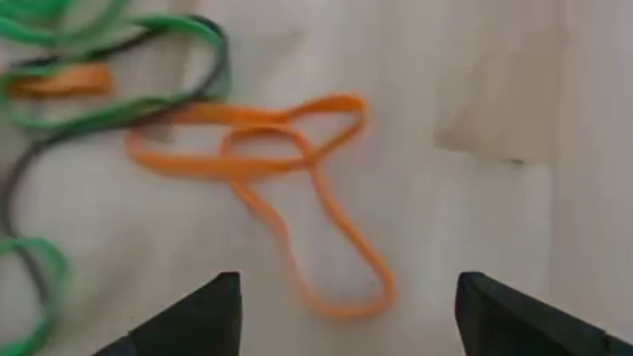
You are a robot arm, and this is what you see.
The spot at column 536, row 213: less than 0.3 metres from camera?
yes
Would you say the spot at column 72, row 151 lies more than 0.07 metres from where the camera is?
yes
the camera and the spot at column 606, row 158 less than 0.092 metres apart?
no
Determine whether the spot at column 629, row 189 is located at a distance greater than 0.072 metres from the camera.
yes
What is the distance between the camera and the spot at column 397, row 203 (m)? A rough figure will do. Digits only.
0.17
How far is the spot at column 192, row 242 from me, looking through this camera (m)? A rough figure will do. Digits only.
0.16
